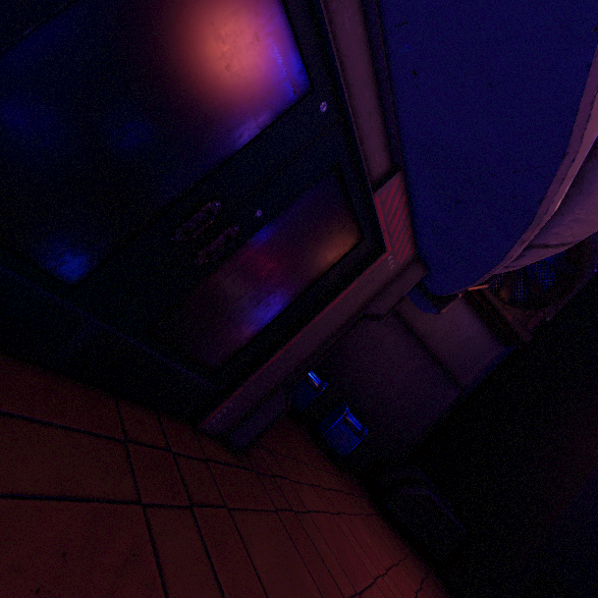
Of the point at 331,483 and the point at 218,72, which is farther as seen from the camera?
the point at 331,483

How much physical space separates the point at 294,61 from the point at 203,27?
0.55 meters

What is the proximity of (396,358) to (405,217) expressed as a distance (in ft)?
22.9

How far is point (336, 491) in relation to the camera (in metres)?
5.69

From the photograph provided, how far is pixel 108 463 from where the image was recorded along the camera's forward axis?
180cm

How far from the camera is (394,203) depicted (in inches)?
114

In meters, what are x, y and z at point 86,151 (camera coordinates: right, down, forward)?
(-1.05, -0.73, 1.55)

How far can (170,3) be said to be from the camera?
1.45 m

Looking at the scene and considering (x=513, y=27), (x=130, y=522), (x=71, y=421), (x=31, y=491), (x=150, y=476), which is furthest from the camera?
(x=150, y=476)

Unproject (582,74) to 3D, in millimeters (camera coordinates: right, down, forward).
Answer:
(1232, -976, 1380)

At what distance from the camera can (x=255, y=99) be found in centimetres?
187

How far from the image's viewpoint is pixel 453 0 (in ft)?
5.10

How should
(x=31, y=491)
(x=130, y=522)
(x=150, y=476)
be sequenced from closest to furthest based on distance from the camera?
(x=31, y=491) → (x=130, y=522) → (x=150, y=476)

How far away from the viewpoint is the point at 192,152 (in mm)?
1827

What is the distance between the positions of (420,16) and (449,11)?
0.58 ft

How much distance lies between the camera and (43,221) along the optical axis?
1.60 m

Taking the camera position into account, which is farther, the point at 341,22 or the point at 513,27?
the point at 341,22

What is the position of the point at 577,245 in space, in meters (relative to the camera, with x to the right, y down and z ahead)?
(8.32, -1.58, 9.44)

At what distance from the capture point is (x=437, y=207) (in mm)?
2736

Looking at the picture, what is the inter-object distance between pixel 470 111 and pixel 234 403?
2975mm

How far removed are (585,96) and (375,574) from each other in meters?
5.24

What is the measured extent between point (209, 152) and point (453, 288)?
2.86 m

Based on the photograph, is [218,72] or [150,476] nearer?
[218,72]
